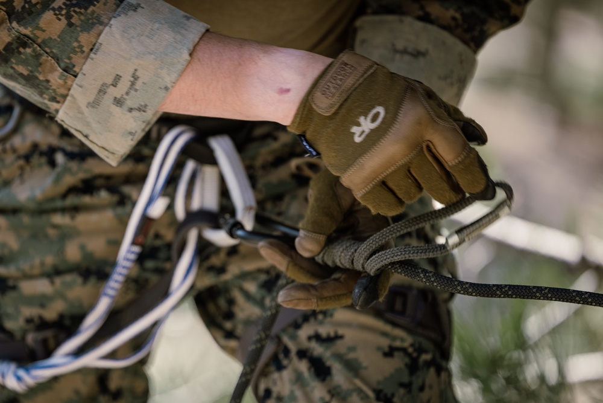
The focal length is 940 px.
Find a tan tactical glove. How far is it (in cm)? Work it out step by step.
Pixel: (390, 136)
Edge pixels: (307, 94), (493, 190)
Apparent size = sqrt((493 - 307)^2 + (190 - 94)^2) = 209 px
Real size: about 17.2 cm
Distance from the camera = focal length * real size / apparent size = 940 * 17.2 / 209 = 77.4 cm
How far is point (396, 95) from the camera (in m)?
0.759
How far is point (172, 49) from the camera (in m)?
0.792
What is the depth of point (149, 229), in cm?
104.3
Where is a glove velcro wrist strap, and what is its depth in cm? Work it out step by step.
Pixel: (340, 81)
Edge pixels: (314, 109), (364, 57)
Apparent size = sqrt((364 - 314)^2 + (109 - 57)^2) = 72 px
Real size: about 5.9 cm
Distance from the camera = focal length * real size / apparent size = 940 * 5.9 / 72 = 77.0 cm
